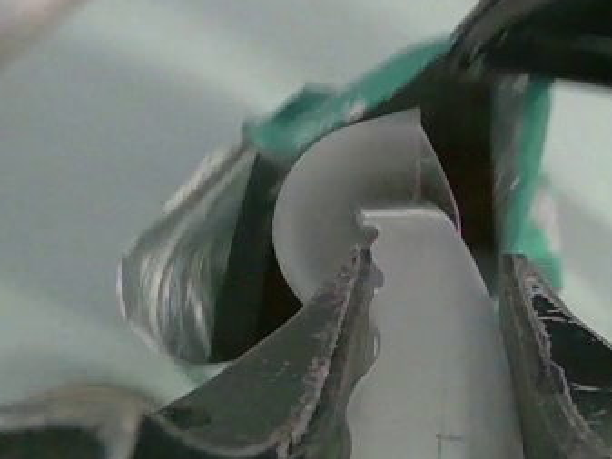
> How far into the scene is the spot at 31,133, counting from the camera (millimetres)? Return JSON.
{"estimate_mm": 646}
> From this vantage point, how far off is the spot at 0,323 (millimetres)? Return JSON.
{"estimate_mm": 576}
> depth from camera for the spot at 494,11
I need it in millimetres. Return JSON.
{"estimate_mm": 245}
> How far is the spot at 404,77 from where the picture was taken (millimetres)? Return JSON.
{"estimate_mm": 268}
